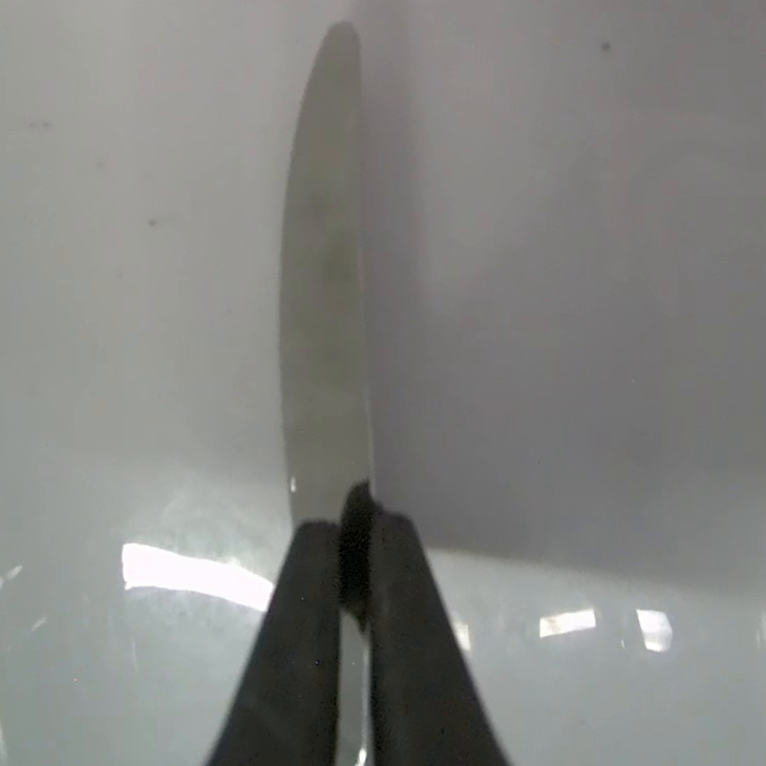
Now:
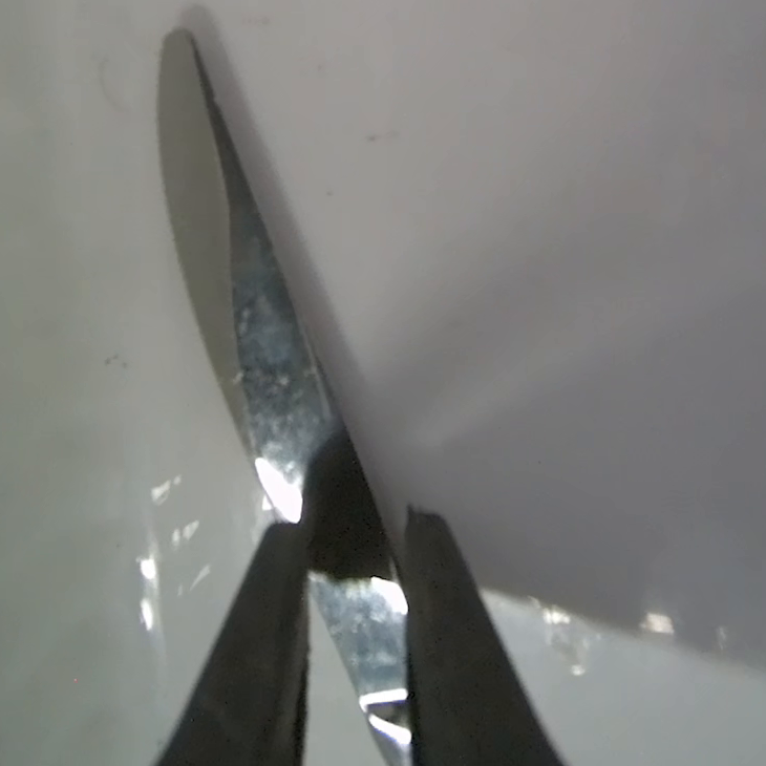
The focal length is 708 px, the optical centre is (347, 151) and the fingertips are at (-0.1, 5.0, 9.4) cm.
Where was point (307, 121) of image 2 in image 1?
[95, 212]
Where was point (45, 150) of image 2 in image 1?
out of view
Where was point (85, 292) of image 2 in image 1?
out of view
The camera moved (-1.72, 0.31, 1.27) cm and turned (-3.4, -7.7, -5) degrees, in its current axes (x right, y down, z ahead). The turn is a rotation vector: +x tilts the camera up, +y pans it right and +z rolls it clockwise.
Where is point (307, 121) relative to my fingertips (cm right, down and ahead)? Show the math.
Match in image 1: (95, 212)
Lens distortion: small
Without the rotation = (95, 212) rotated by (3.4, 7.7, 5) degrees = (196, 151)
Disparity in x = 196 - 307 = -111 px
Pixels from centre = 196 - 347 = -151 px
Depth = (focal length × move right - pixels from centre × move ahead) / disparity = (708 × (-1.72) - (-151) × 1.27) / (-111) = (-1217.76 - (-191.77)) / (-111) = -1025.99 / (-111) = 9.2 cm
Right of the camera = (x - centre x) × depth / focal length = (307 - 347) × 9.2 / 708 = -0.5 cm
Down from the camera = (y - centre y) × depth / focal length = (121 - 151) × 9.2 / 708 = -0.4 cm
Offset = (right, down, depth) - fingertips = (-0.5, -0.4, 9.2) - (-0.1, 5.0, 9.4) = (-0.4, -5.4, -0.2) cm
Is that point where the fingertips would close? no
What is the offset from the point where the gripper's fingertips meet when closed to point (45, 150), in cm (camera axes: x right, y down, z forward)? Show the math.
Match in image 1: out of view, so can't triangulate
Depth ≈ 10.3 cm
Right of the camera = (x - centre x) × depth / focal length = (45 - 347) × 10.3 / 708 = -4.4 cm
Down from the camera = (y - centre y) × depth / focal length = (150 - 151) × 10.3 / 708 = 0.0 cm
Offset = (right, down, depth) - fingertips = (-4.4, 0.0, 10.3) - (-0.1, 5.0, 9.4) = (-4.3, -5.0, 0.9) cm
Is that point where the fingertips would close? no
